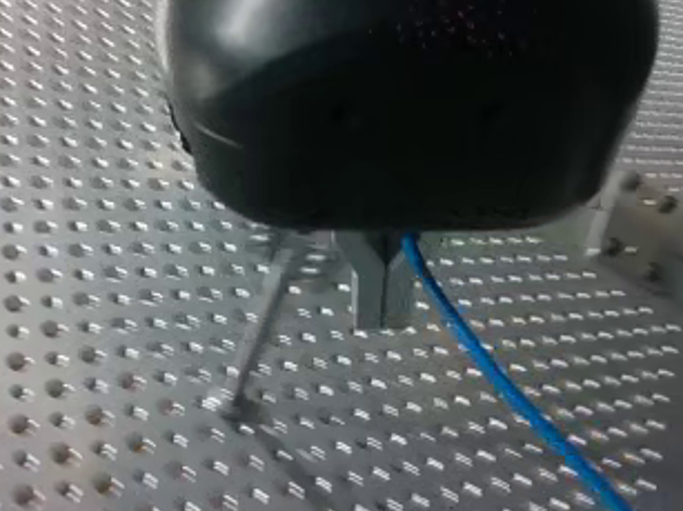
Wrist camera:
Nearer to camera: the thin upright post at (x=256, y=332), or the spot at (x=107, y=309)? -> the thin upright post at (x=256, y=332)
What's the depth of the spot at (x=245, y=449) in this frame? -> approx. 28.6 centimeters
Can you measure the spot at (x=245, y=449) to the perforated table at (x=21, y=269)? -> approx. 13.0 centimeters
As seen in the photo, which lies farther from the camera: the spot at (x=25, y=167) or the spot at (x=52, y=327)? -> the spot at (x=25, y=167)
